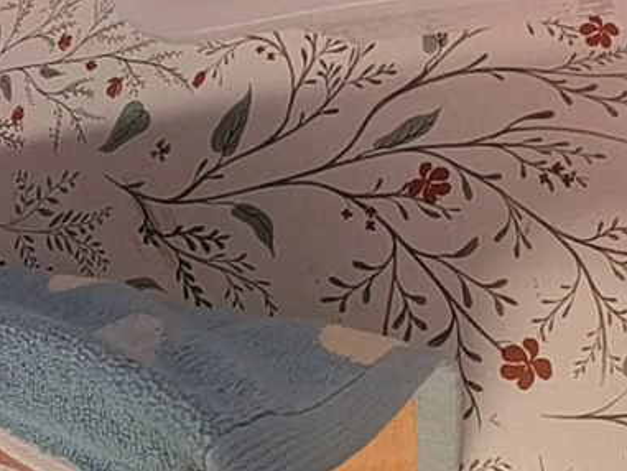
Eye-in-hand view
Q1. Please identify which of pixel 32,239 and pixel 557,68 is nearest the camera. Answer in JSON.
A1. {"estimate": "pixel 557,68"}

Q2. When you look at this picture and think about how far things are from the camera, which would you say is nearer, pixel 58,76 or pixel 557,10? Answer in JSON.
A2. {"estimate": "pixel 557,10"}

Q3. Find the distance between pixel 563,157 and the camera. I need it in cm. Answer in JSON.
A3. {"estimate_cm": 19.2}

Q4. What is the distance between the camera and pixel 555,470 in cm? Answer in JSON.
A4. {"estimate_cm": 18.3}

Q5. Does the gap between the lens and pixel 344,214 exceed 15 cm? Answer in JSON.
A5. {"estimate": true}

